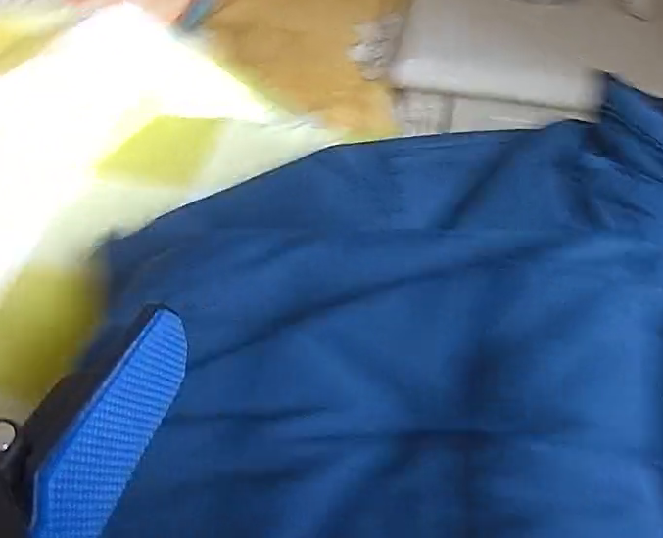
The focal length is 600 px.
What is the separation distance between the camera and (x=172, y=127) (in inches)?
10.66

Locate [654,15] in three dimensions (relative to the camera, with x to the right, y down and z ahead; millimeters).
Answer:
(437, -335, 681)

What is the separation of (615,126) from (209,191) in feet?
0.577

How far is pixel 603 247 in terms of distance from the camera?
162 mm

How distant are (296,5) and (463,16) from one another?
206 mm

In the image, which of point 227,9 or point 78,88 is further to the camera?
point 227,9

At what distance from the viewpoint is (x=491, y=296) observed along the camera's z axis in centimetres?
15.1

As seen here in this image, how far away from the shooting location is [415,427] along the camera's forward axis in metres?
0.131

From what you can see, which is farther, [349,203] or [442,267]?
[349,203]

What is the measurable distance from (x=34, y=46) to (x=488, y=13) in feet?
1.922

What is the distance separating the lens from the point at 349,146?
0.782ft

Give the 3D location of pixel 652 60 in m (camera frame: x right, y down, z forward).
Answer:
(0.376, -0.236, 0.605)

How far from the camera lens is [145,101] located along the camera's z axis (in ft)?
0.891

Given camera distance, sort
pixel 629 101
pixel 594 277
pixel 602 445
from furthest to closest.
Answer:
pixel 629 101, pixel 594 277, pixel 602 445

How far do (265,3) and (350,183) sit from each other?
0.556 m

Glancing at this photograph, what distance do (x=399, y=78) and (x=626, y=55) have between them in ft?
0.916

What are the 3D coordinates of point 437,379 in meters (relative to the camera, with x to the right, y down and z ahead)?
(0.024, 0.026, 0.138)

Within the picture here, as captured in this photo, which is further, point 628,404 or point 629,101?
point 629,101

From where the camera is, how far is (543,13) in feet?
2.206

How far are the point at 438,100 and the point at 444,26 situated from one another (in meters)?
0.121

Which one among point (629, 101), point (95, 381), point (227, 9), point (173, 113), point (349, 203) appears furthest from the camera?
point (227, 9)

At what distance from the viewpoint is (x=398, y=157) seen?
0.231m

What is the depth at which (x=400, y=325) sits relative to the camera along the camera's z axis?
5.86 inches
